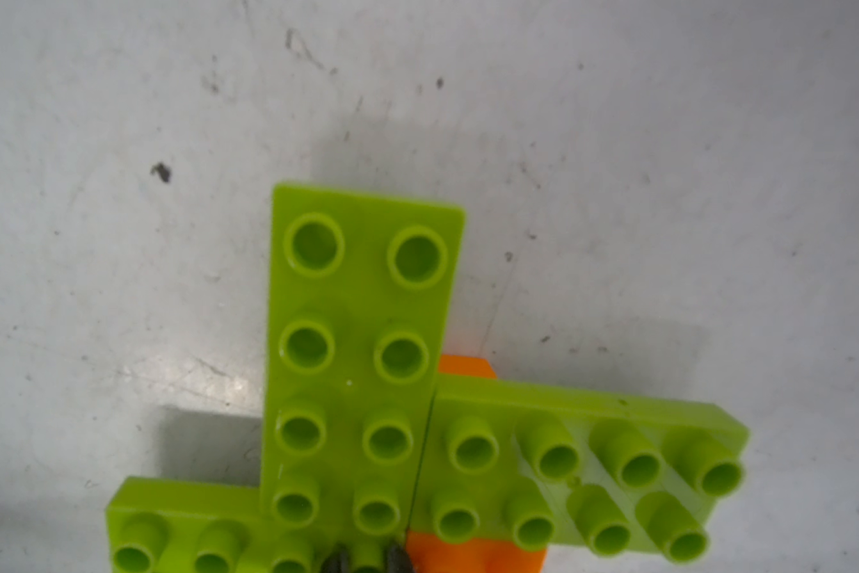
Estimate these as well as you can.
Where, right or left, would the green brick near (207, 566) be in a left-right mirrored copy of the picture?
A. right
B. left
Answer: A.
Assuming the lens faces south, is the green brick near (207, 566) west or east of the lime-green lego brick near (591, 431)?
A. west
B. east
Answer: B.
